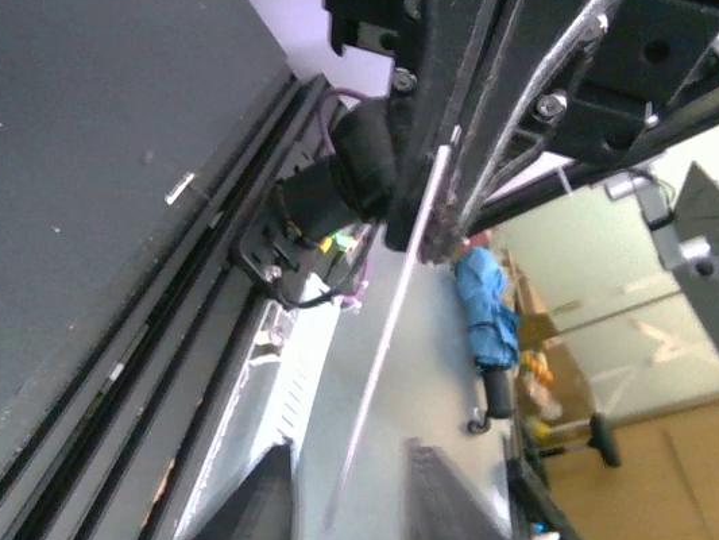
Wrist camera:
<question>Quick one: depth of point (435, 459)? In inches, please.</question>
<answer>Somewhere near 3.2 in.</answer>
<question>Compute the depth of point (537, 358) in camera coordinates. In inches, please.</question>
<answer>That's 150.5 in.</answer>
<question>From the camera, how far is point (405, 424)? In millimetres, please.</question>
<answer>516 mm.</answer>
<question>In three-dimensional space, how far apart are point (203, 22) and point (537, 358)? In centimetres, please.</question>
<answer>About 373.0 cm, straight-line.</answer>
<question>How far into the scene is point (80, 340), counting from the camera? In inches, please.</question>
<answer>10.2 in, roughly.</answer>
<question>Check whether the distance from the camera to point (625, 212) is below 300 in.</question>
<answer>Yes</answer>
